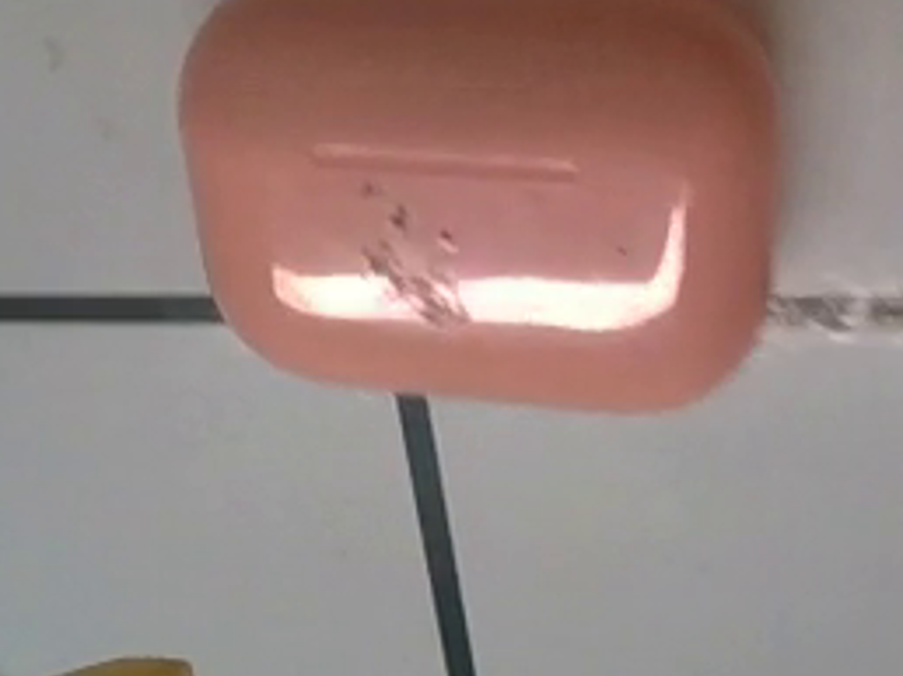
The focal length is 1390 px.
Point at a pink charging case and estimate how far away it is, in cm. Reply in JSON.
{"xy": [477, 190], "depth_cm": 12.8}
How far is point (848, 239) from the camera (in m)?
0.146
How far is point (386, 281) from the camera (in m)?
0.134
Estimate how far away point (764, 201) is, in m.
0.134
